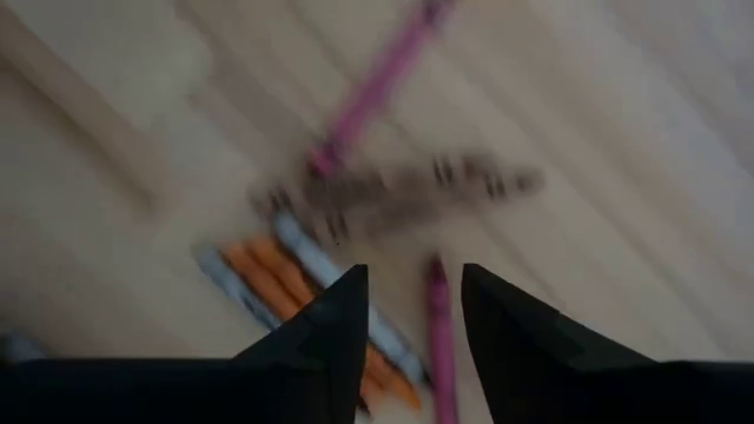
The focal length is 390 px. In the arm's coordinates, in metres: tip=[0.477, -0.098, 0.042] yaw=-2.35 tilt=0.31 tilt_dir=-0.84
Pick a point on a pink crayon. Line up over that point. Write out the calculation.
Pink crayon: pixel (438, 290)
Where the gripper would land: (406, 255)
Error right in the image: about 0.012 m
Error up in the image: about -0.014 m
Image right, in the arm's axes = (cos(yaw), sin(yaw)) = (cos(-2.35), sin(-2.35)) = (-0.703, -0.711)
Image up, in the arm's axes = (-sin(yaw), cos(yaw)) = (0.711, -0.703)
Move = error right * image right + error up * image up = 0.012 * (-0.703, -0.711) + (-0.014) * (0.711, -0.703) = (-0.018, 0.001) m
New position = tip + move = (0.477, -0.098) + (-0.018, 0.001) = (0.459, -0.097) m
Distance to move = sqrt((-0.018)^2 + 0.001^2) = 0.018 m
Lined up before moving (within 0.02 m)? 0.018 < 0.02, so yes
